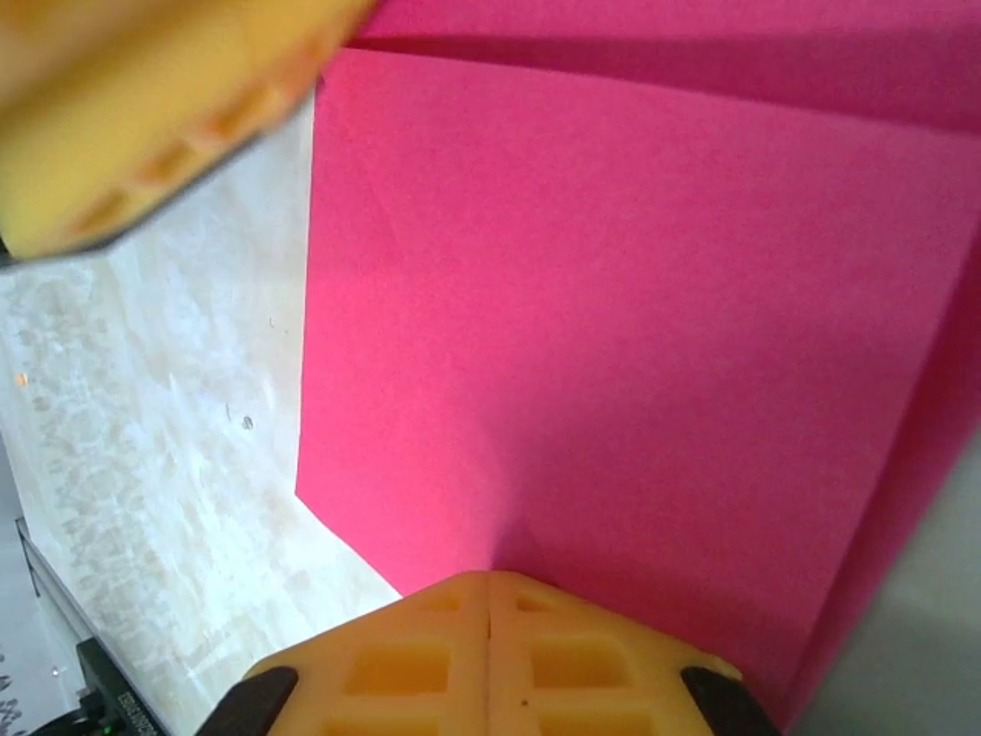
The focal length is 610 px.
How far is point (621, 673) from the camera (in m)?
0.067
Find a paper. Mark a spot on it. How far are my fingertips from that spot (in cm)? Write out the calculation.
Where the fingertips would meet: at (495, 602), depth ≈ 9.3 cm
Paper: at (624, 321), depth ≈ 6.6 cm
Ahead = object depth - fingertip depth = 6.6 - 9.3 = -2.7 cm
Right of the fingertips ≈ 1.4 cm
Down from the fingertips ≈ -4.1 cm
Total distance = √(ahead² + right² + down²) = √((-2.7)² + 1.4² + (-4.1)²) = 5.1 cm
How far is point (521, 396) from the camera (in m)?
0.079
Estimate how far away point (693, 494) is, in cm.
6.5
